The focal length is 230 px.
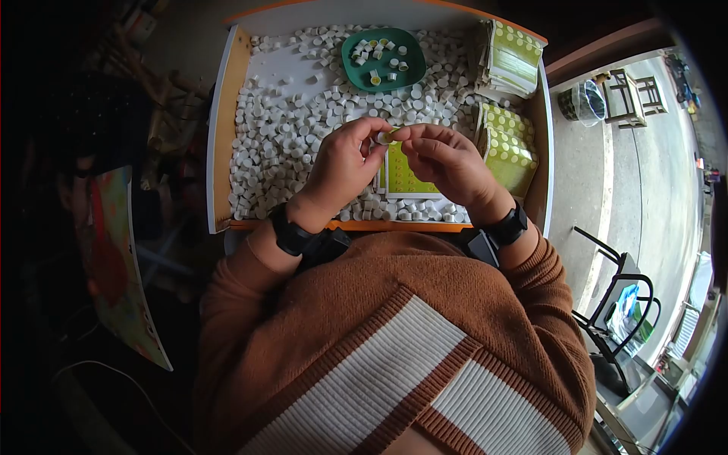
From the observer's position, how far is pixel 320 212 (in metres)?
0.250

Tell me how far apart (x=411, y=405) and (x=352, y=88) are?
426 millimetres

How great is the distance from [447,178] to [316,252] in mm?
182

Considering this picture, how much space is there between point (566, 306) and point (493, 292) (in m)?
0.139

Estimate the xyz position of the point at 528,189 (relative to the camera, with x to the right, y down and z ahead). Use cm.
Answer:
(29.3, -8.6, 36.5)

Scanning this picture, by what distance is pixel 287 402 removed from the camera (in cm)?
13.1

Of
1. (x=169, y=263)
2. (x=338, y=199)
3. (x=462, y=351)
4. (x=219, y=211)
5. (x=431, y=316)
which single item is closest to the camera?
(x=462, y=351)

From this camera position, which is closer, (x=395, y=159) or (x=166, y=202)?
(x=395, y=159)

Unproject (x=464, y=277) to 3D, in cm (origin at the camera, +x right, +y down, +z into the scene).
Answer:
(9.4, 4.5, 22.5)

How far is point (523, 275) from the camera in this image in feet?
0.871

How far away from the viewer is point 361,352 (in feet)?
0.547

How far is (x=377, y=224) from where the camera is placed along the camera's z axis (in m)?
0.373

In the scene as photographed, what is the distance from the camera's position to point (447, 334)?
0.586 feet

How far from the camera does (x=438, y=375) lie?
5.72 inches

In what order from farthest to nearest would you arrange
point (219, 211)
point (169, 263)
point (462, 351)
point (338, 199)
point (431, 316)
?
point (169, 263)
point (219, 211)
point (338, 199)
point (431, 316)
point (462, 351)

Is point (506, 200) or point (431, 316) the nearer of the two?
point (431, 316)

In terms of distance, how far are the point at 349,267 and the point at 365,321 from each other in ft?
0.228

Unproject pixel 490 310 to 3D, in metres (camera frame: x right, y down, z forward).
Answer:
(0.113, 0.072, 0.195)

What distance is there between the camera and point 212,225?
31.5 cm

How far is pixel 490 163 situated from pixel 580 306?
1623 millimetres

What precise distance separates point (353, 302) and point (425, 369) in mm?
90

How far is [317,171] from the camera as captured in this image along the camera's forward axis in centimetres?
24.1

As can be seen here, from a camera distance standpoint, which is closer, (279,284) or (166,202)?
(279,284)
